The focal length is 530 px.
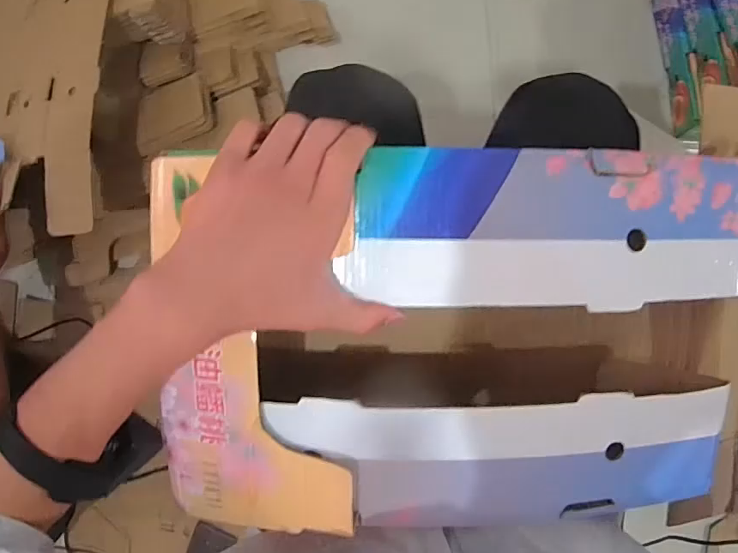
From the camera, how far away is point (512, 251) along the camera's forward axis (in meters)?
0.301

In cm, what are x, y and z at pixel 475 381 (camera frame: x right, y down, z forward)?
(8.2, 8.2, 39.6)

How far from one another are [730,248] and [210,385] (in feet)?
1.148

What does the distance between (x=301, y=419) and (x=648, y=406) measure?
0.224 meters

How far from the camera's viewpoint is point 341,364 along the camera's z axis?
15.72 inches

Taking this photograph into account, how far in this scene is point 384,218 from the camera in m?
0.299

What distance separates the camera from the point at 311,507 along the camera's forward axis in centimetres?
31.7

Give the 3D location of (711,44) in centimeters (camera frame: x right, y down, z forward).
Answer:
(54.0, -34.6, 63.5)

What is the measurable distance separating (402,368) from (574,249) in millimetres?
163

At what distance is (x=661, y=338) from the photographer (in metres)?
0.380

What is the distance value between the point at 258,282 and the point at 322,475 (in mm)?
130

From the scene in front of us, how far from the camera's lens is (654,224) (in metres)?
0.291

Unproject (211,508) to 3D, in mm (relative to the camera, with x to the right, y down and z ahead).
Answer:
(-108, 164, 330)

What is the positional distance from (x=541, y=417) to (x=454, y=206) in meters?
0.142

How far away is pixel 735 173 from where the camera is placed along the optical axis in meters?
0.282

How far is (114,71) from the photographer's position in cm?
69.6

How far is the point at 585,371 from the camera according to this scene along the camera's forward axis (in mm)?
387
